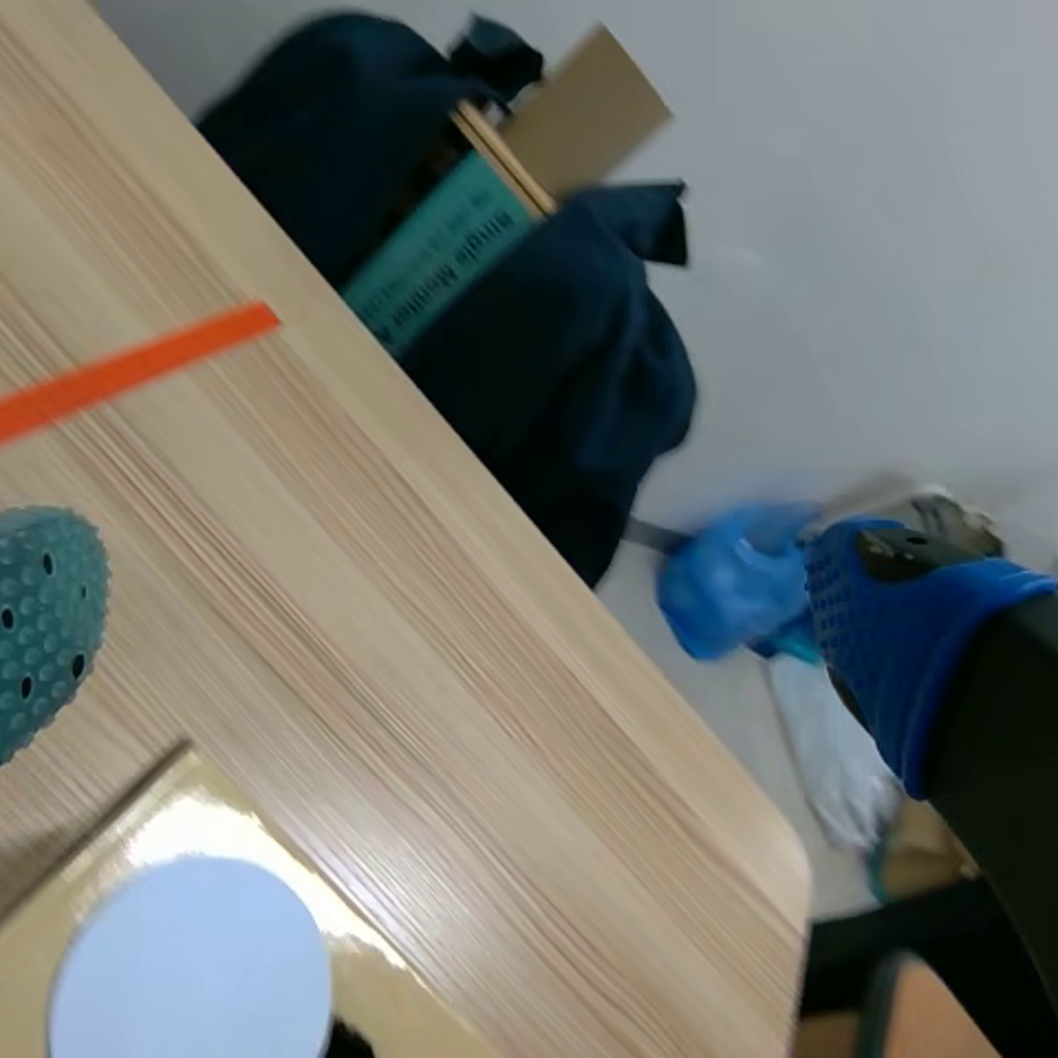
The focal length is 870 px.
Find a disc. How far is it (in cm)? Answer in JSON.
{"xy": [190, 970], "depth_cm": 22.2}
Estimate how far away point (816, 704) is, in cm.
208.3
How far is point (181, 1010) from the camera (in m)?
0.22
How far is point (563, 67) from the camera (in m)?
0.57
